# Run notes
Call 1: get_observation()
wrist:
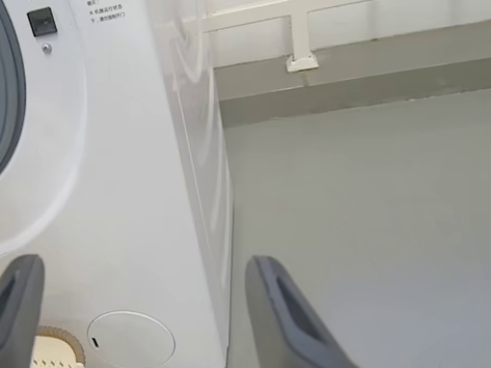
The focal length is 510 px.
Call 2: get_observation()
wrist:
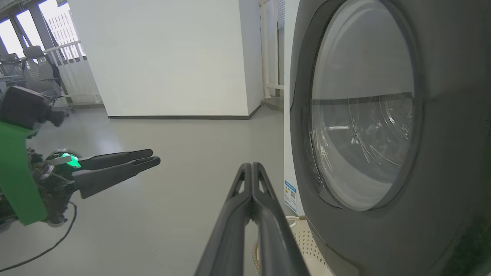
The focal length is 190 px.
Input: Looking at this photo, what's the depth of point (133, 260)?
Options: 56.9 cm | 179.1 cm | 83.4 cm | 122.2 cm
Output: 56.9 cm
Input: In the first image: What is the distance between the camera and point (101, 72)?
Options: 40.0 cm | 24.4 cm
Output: 40.0 cm
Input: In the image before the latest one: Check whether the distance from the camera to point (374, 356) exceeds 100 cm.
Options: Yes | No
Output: No
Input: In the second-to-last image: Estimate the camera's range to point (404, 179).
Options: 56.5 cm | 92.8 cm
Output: 92.8 cm
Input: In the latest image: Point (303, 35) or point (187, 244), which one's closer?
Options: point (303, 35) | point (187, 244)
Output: point (303, 35)
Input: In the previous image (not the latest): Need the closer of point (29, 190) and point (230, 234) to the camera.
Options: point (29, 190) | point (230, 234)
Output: point (29, 190)
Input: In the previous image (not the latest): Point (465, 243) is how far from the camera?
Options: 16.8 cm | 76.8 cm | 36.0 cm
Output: 76.8 cm
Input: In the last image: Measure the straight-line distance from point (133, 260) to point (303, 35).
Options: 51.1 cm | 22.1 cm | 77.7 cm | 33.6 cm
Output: 77.7 cm
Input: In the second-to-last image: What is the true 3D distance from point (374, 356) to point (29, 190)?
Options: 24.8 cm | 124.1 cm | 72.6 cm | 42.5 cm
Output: 42.5 cm
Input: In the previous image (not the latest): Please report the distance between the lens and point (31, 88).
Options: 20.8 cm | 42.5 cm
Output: 42.5 cm
